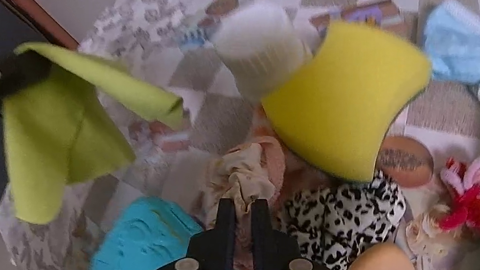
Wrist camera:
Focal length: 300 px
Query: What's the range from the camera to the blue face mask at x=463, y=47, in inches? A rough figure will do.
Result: 7 in
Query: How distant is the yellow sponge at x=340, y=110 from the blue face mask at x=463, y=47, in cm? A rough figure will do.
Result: 13 cm
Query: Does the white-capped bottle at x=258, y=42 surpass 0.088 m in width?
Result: no
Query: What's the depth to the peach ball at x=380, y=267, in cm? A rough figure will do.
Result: 14 cm
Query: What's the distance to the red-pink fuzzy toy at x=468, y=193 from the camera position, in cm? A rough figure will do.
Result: 14 cm
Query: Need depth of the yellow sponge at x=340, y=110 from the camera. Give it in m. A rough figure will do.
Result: 0.15 m
